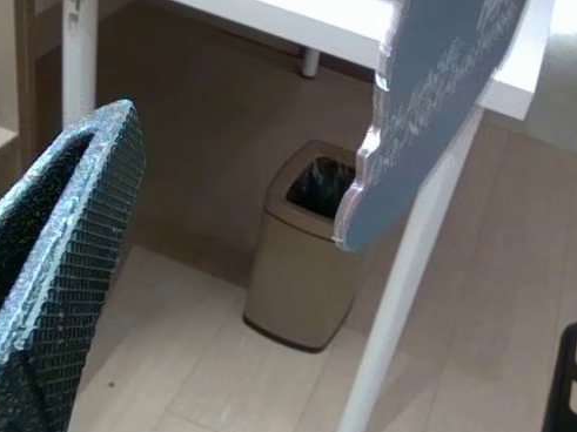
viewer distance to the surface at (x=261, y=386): 1.27m
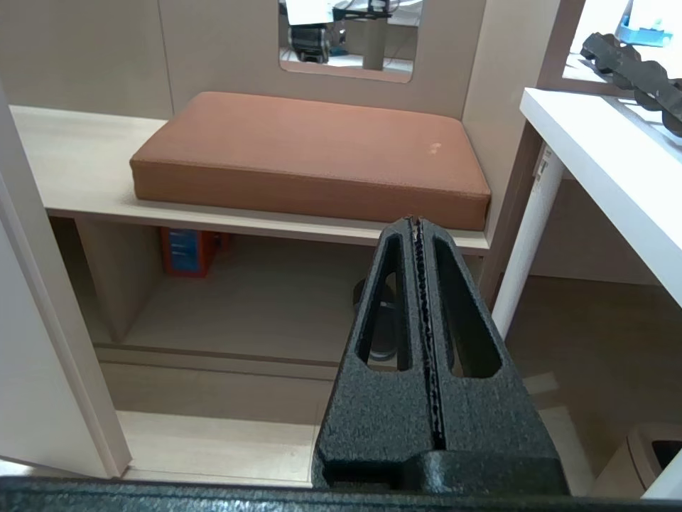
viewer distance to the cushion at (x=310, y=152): 0.92m
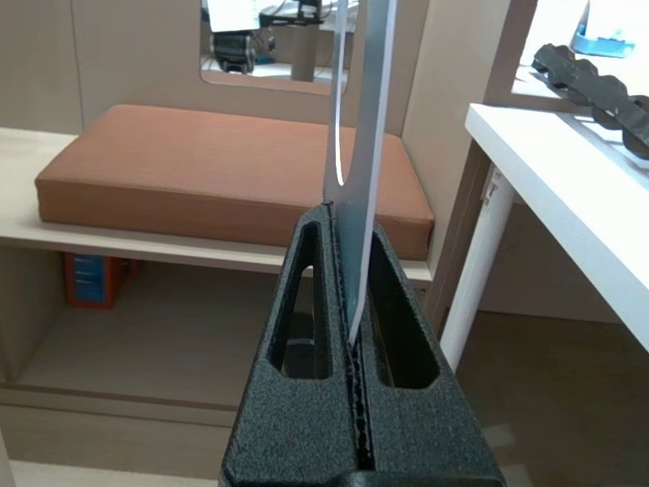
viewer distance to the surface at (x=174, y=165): 0.93m
